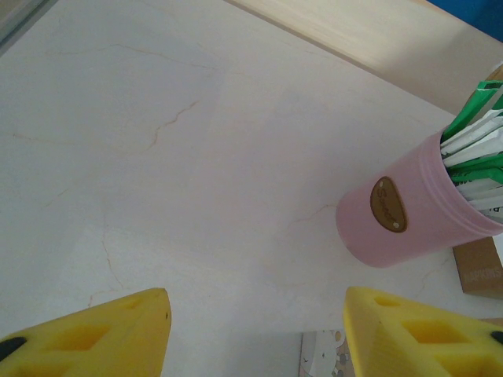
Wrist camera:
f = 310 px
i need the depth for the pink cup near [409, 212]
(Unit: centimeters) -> 28.3
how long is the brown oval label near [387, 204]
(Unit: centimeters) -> 5.3
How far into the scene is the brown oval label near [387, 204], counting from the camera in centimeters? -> 30.3
